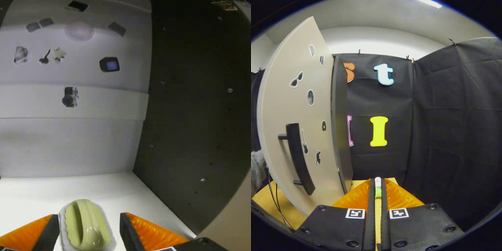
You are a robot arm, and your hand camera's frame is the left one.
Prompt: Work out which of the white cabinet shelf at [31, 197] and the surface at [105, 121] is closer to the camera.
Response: the white cabinet shelf at [31, 197]

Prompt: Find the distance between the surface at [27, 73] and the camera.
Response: about 24.7 cm

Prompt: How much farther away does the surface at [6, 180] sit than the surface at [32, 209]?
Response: about 5.7 cm

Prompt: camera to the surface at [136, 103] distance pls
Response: about 37.3 cm

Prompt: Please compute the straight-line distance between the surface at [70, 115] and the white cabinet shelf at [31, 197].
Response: about 21.5 cm

